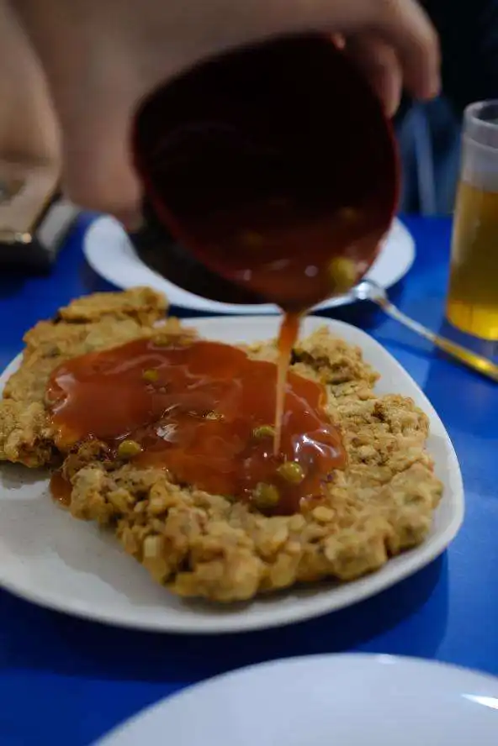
### I'm trying to figure out if the sauce puddle on food or the white ceramic plate at (134, 271) is closer to the camera. Which?
1: the sauce puddle on food 2: the white ceramic plate
1

### More than 60 mm wide: is that true of the red bowl at (271, 165)?
1: No 2: Yes
2

### For this image, determine the depth of the golden fried crust at (278, 544).
1: 844 mm 2: 437 mm 3: 1627 mm
2

### How big is the white ceramic plate at (134, 271) along its longest side?
1: 728 mm 2: 473 mm 3: 307 mm 4: 199 mm
4

### What's your best estimate of how long the sauce puddle on food is?
1: 60 mm 2: 41 mm 3: 133 mm 4: 89 mm
3

### How far from the sauce puddle on food at (203, 418) is the golden fried crust at (278, 544)?
1: 80 mm 2: 39 mm 3: 56 mm
1

### From the camera, how far is the red bowl at (271, 165)?
1: 243 mm 2: 449 mm
2

